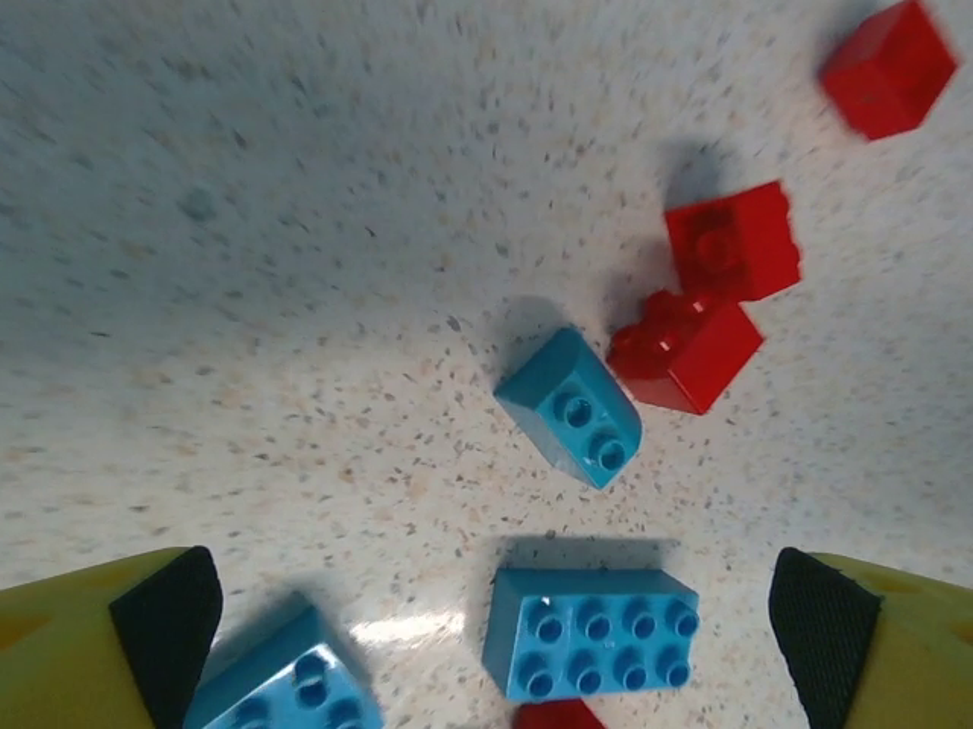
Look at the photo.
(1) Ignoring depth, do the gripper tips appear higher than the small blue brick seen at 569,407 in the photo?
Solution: no
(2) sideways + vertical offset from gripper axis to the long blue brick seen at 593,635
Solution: 2.9 cm right / 7.6 cm down
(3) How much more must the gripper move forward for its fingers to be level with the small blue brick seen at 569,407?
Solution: 6.5 cm
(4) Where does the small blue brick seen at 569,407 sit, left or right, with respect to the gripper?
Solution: right
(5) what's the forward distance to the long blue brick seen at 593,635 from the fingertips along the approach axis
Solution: 5.0 cm
